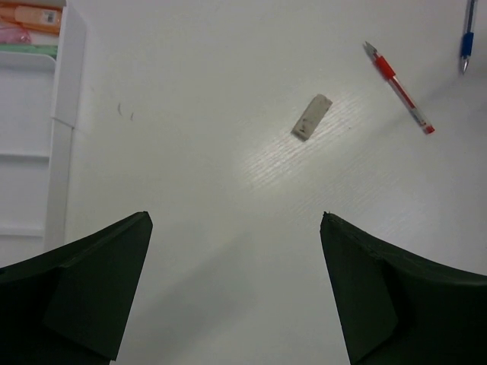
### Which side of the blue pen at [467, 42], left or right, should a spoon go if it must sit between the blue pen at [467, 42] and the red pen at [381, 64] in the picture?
left

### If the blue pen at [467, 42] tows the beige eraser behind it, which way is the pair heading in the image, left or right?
right

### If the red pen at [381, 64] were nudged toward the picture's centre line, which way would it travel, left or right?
left

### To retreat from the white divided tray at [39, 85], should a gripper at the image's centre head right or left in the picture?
right

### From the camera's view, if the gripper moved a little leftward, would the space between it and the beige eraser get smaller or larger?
larger

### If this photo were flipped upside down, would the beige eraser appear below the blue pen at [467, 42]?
no

